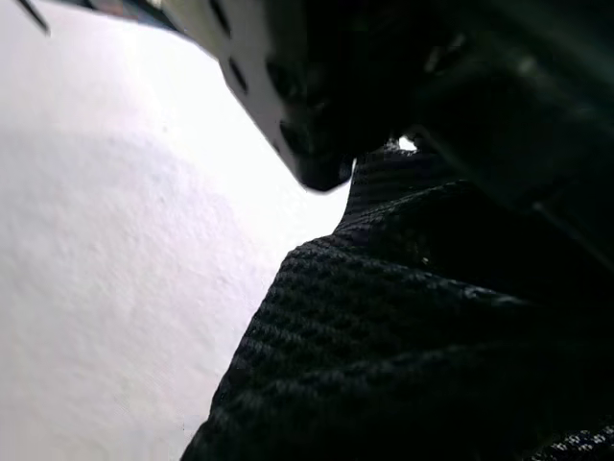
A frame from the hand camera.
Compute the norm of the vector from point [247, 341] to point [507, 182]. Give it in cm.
roughly 6.5 centimeters
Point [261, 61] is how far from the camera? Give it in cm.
roughly 6.7 centimeters
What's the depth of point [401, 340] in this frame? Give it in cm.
roughly 6.9 centimeters
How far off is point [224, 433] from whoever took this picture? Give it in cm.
roughly 7.0 centimeters
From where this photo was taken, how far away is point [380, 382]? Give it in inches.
roughly 2.4 inches
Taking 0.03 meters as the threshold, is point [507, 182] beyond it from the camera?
yes
